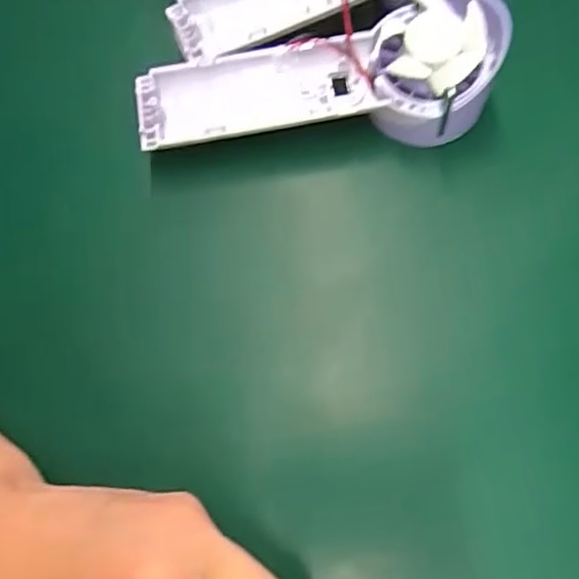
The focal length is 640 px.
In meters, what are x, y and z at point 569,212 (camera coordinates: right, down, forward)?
(0.185, -0.051, 0.407)

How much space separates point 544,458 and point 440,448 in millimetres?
80

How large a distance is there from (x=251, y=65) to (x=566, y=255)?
0.840 ft

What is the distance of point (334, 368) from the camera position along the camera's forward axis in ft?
1.75

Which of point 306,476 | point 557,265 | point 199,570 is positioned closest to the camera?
point 199,570

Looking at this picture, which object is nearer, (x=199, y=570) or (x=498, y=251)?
(x=199, y=570)

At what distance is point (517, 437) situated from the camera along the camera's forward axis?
50.3 cm

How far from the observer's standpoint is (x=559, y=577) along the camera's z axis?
494 millimetres

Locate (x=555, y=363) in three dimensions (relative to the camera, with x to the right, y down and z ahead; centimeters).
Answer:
(20.1, 5.5, 47.4)

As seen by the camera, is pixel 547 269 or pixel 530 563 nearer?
pixel 547 269

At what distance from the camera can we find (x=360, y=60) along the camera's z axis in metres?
0.31

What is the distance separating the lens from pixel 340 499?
0.56m

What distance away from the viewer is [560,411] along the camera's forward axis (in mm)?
488

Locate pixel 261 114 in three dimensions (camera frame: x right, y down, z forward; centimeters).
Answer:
(-1.4, -9.4, 33.4)

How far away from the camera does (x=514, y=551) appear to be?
0.51 metres

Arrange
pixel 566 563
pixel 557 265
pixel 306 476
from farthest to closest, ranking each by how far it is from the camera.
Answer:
pixel 306 476 → pixel 566 563 → pixel 557 265

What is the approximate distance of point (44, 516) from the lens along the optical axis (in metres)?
0.23

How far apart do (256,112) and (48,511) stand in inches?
8.26

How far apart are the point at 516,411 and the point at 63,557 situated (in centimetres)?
37.9

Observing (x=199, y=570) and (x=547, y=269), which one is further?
(x=547, y=269)

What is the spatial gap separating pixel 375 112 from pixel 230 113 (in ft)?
0.26

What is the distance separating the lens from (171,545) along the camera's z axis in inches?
8.33

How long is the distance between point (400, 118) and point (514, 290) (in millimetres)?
205
